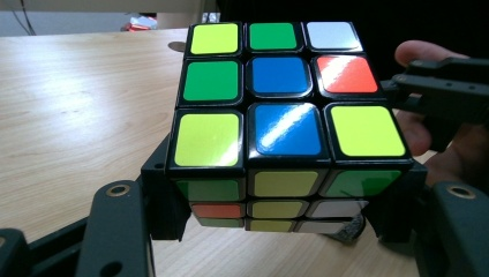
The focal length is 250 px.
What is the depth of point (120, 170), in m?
0.214
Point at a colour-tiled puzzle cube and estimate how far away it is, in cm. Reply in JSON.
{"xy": [287, 149], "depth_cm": 6.4}
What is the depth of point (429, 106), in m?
0.138
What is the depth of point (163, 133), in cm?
26.2
